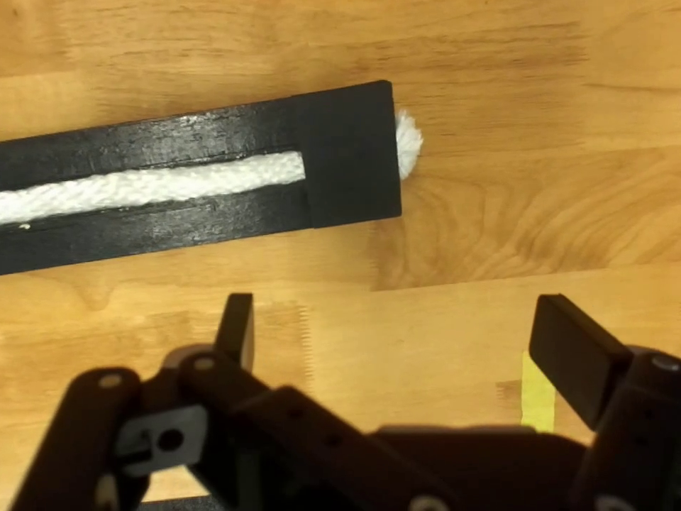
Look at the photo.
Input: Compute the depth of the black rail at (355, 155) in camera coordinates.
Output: 26.9 cm
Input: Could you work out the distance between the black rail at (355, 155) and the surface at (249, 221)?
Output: 6.5 cm
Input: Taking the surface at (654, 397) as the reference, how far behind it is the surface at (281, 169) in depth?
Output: 16.4 cm
